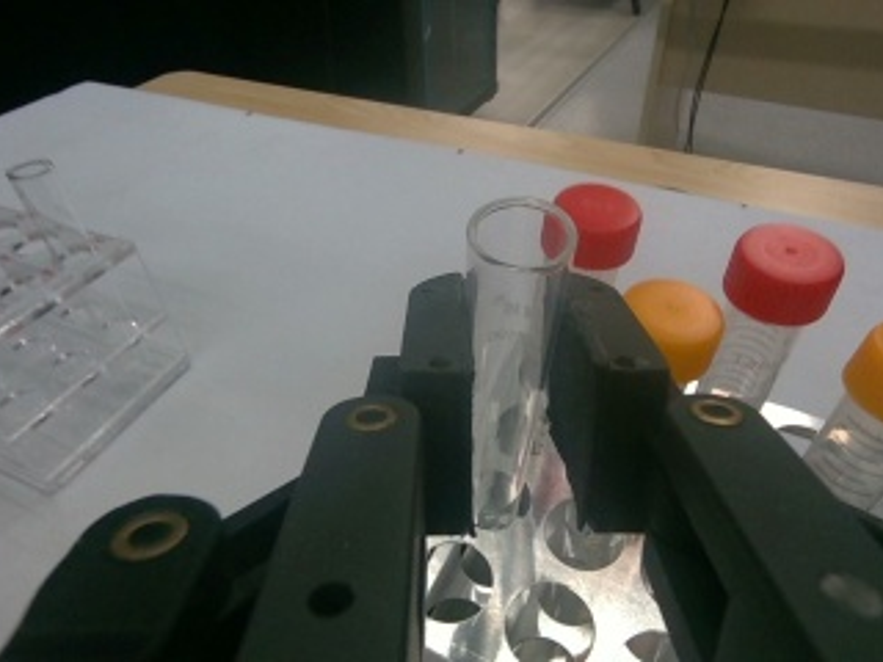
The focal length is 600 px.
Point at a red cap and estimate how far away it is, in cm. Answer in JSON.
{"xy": [785, 268], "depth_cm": 11.7}
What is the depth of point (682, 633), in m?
0.07
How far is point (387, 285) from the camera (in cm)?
33.3
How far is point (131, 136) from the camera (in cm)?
48.7
